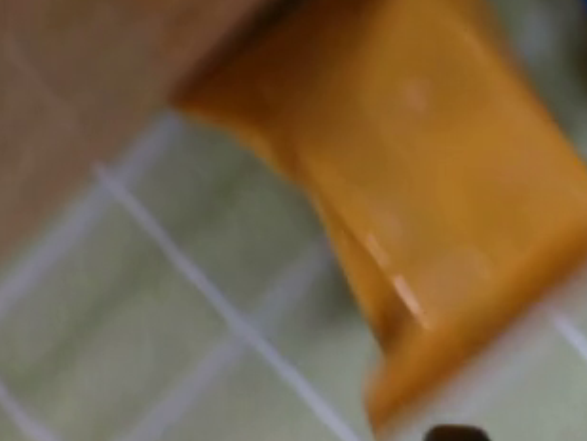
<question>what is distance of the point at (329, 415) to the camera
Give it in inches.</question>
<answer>Maybe 9.2 in.</answer>
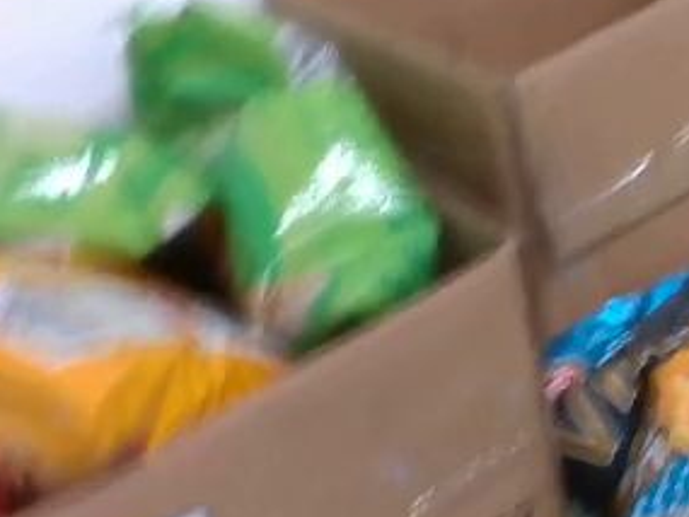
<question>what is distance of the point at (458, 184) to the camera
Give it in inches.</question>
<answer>Maybe 22.8 in.</answer>
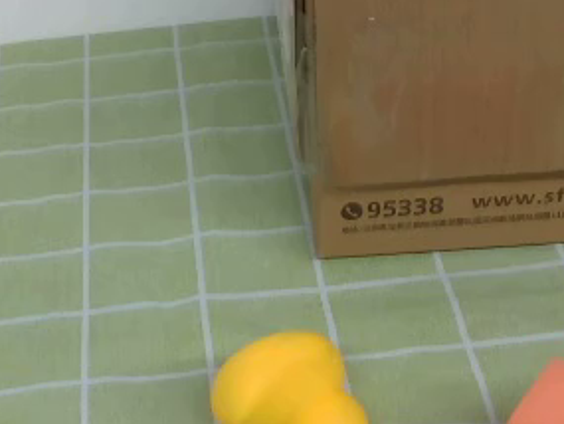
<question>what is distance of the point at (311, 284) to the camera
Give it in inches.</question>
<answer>Maybe 19.0 in.</answer>
